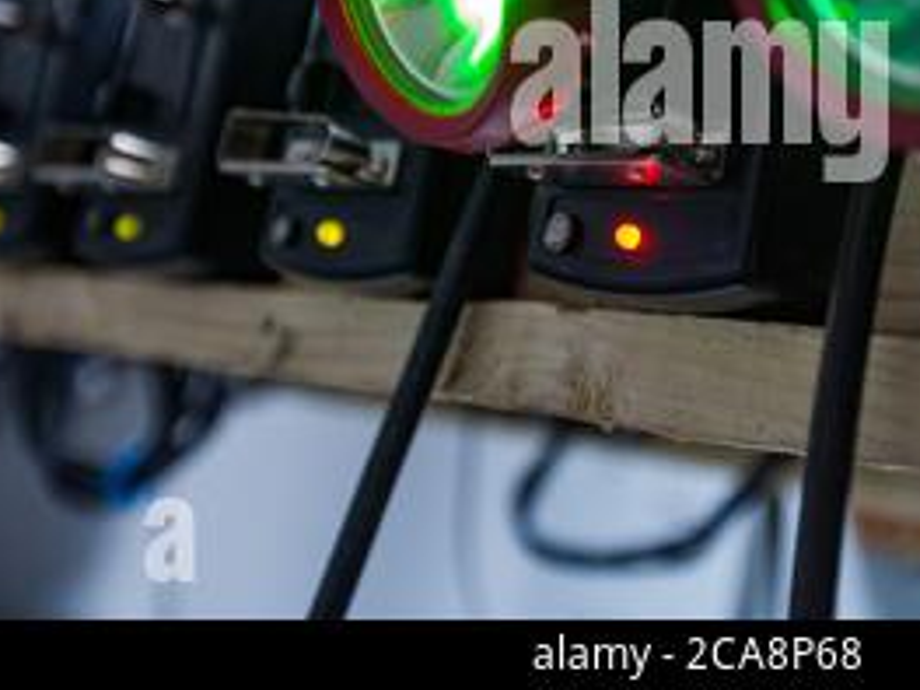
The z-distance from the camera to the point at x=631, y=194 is 43 centimeters.
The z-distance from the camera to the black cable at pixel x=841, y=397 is 35 centimeters.
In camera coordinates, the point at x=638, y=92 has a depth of 39 centimeters.
